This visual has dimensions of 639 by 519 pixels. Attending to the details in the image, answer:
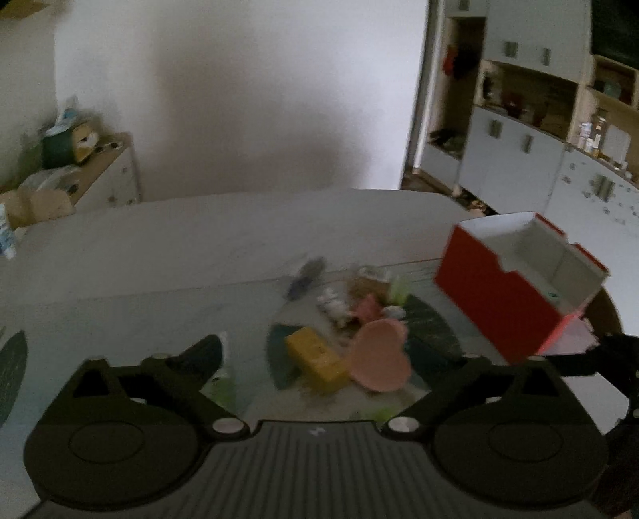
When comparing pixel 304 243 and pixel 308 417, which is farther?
pixel 304 243

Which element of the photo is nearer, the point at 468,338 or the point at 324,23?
the point at 468,338

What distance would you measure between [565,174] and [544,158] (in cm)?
21.8

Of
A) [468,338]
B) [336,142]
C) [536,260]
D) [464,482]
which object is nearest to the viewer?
[464,482]

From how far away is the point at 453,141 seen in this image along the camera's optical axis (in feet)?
8.610

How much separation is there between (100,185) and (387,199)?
837mm

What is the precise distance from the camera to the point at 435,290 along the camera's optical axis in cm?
44.8

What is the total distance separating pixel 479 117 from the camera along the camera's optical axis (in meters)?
2.117

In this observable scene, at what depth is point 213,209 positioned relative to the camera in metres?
0.589

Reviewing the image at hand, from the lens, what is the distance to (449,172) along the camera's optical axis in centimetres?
269.9

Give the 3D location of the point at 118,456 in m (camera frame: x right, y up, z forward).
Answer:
(-0.040, -0.038, 0.041)

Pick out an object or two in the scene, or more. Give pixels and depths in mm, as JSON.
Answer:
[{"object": "block", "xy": [318, 359], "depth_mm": 296}]

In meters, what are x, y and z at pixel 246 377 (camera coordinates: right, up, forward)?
(-0.076, -0.119, 0.305)

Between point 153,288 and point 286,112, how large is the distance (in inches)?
40.47

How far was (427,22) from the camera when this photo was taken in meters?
2.198

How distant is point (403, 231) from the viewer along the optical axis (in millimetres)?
586

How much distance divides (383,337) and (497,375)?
235 mm

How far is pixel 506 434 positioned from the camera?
47mm
